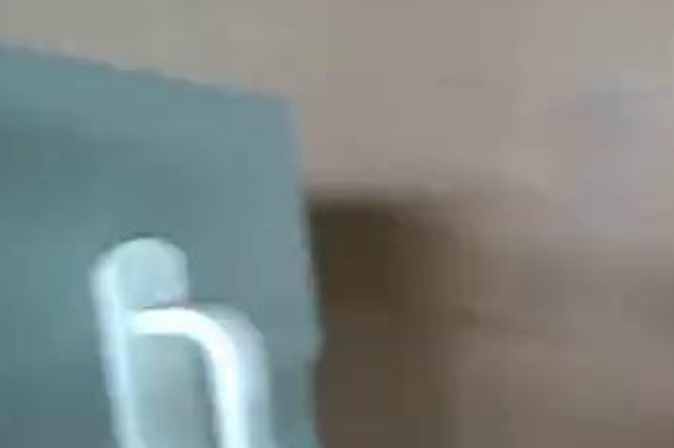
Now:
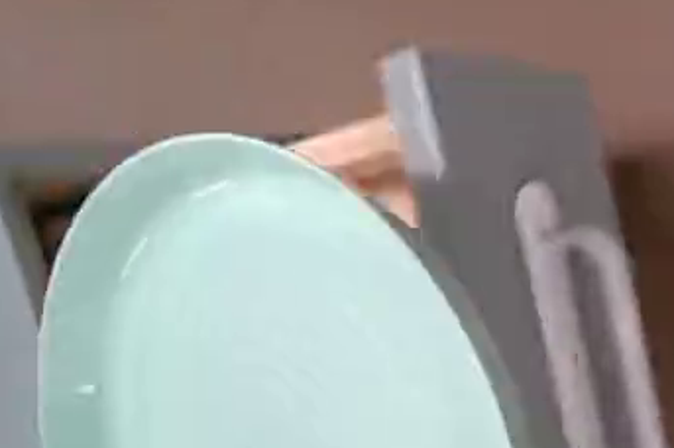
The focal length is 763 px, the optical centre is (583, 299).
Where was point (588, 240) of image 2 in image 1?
[193, 328]
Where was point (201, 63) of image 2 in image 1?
out of view
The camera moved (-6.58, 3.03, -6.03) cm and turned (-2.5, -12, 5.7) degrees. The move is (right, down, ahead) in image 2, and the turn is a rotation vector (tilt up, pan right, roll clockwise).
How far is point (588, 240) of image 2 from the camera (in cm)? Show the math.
Match in image 1: (193, 328)
Lens distortion: small
Without the rotation = (193, 328) rotated by (2.5, 12, -5.7) degrees = (380, 322)
Disparity in x = 380 - 588 = -208 px
Pixels from centre = 380 - 583 = -203 px
Depth = (focal length · move right - pixels from centre · move ahead) / disparity = (763 · (-6.58) - (-203) · (-6.03)) / (-208) = (-5020.54 - 1224.09) / (-208) = -6244.63 / (-208) = 30.0 cm
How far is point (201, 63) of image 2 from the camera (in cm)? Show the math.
Match in image 1: out of view, so can't triangulate
Depth by eye ≈ 70.6 cm
